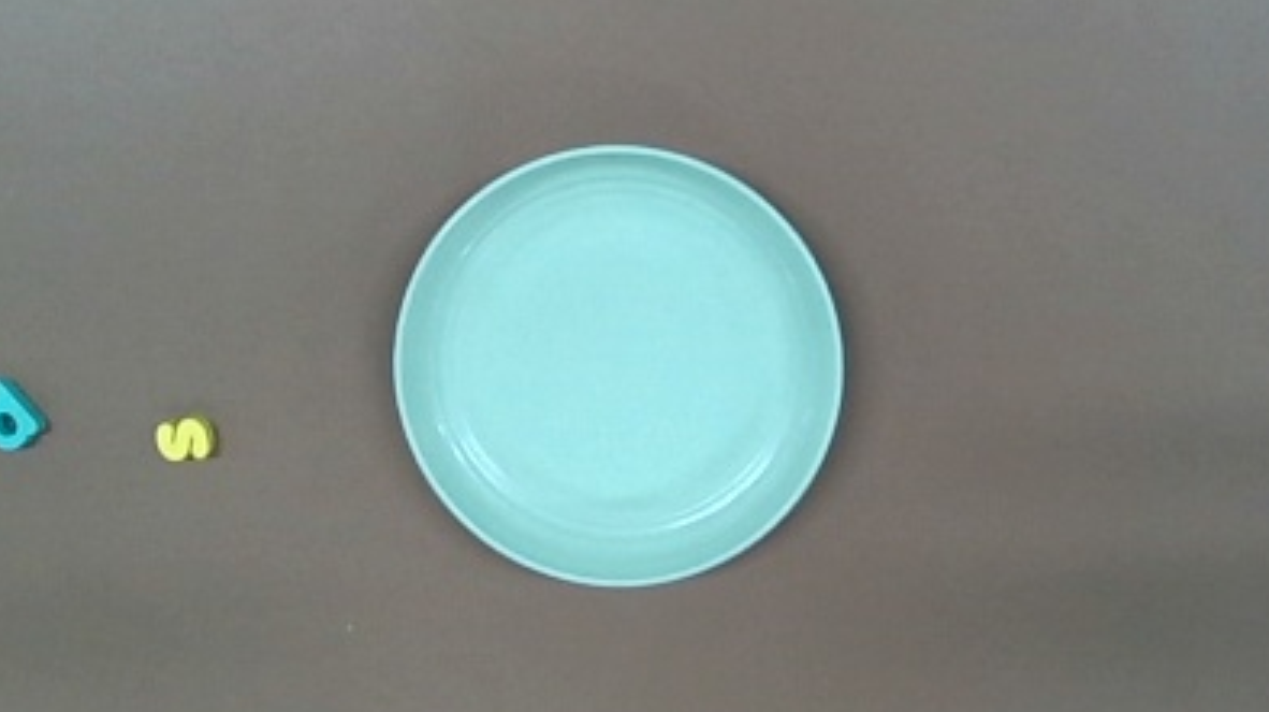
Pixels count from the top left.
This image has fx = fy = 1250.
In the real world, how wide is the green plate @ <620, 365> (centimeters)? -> About 20.0cm across.
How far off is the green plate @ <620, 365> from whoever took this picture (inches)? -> Around 22.4in.
